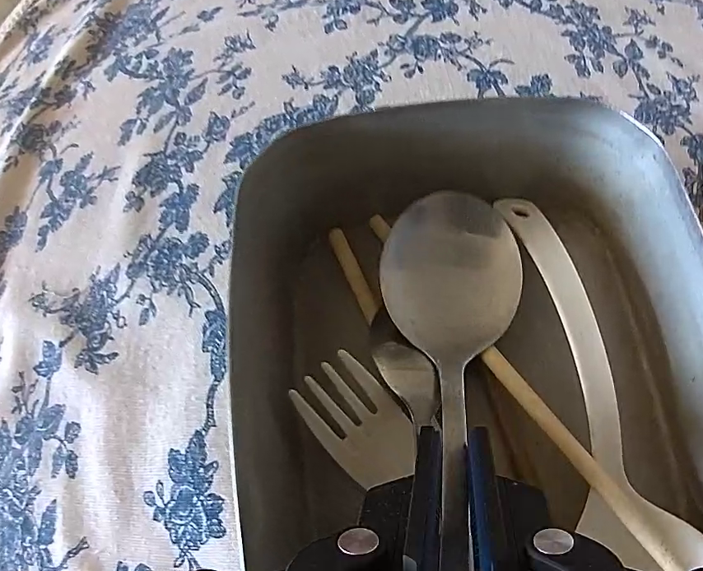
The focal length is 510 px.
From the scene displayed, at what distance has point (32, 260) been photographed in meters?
0.212

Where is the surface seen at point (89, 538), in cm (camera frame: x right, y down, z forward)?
(-9.9, 8.6, 14.8)

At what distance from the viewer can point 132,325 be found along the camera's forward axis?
0.608 ft

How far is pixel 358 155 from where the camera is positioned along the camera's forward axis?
0.152 metres

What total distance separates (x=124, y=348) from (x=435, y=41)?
0.205 metres

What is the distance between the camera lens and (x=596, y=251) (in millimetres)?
165

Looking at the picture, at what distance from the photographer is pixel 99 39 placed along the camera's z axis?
302 millimetres

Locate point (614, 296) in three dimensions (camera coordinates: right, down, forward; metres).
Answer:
(0.090, 0.003, 0.158)

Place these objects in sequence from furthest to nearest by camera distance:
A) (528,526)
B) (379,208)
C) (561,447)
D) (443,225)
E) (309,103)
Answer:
(309,103), (379,208), (443,225), (561,447), (528,526)

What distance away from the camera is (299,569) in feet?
0.239

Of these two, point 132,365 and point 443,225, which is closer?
point 443,225

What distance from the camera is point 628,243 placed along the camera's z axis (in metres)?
0.153

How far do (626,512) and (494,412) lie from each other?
0.168 ft

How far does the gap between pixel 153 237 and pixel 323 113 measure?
0.092m

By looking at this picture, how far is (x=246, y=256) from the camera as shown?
0.130 metres

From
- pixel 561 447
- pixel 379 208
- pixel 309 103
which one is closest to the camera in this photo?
pixel 561 447

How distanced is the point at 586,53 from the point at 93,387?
27.5 cm

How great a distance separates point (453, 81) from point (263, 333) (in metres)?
0.155

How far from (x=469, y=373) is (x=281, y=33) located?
0.216 meters

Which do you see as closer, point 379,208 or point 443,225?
point 443,225

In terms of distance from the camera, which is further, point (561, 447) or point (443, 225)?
point (443, 225)

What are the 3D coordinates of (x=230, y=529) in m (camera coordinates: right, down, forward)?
(-0.041, 0.075, 0.144)

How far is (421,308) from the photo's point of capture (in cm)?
14.2
